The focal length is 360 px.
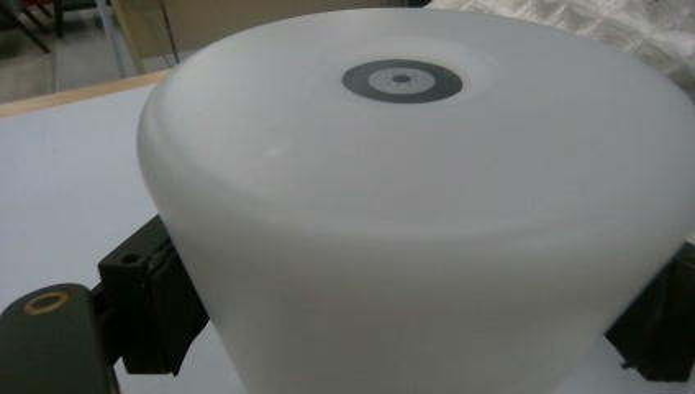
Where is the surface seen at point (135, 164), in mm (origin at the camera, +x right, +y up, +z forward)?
(-148, 23, 247)

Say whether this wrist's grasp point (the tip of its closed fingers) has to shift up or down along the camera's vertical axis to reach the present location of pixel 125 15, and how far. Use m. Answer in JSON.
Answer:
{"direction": "up", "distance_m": 0.661}

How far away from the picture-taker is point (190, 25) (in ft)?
4.543

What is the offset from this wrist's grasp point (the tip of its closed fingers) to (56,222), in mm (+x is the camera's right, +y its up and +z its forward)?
(-180, -13, 95)

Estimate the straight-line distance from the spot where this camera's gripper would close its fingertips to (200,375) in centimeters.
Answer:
10.1

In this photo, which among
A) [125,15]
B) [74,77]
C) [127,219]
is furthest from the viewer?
[74,77]

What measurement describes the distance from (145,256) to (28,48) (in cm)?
347.1

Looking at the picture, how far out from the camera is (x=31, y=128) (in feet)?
0.949

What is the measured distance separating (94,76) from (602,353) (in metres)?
2.680

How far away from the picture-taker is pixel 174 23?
135.4 cm

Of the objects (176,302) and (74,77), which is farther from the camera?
(74,77)

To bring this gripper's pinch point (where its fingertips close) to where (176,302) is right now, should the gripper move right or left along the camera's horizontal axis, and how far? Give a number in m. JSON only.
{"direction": "left", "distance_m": 0.045}

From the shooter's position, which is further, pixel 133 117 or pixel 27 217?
pixel 133 117

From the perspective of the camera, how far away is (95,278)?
17.6cm

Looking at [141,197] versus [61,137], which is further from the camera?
[61,137]

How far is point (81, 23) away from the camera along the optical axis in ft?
9.884

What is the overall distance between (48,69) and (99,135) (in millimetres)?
2677

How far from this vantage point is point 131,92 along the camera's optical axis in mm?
339

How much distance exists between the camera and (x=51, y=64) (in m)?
2.281

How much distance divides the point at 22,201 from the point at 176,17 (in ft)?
4.565

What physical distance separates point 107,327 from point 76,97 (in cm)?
39.7

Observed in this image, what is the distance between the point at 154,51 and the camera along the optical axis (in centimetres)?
138.5

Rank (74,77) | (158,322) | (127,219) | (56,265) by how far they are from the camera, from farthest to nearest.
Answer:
(74,77) → (127,219) → (56,265) → (158,322)

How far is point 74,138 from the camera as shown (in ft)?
0.905

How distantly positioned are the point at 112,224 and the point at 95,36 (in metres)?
3.329

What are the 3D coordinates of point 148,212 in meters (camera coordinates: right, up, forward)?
(-0.118, -0.009, 0.211)

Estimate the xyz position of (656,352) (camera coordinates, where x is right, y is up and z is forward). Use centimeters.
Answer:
(6.1, -3.0, 6.9)
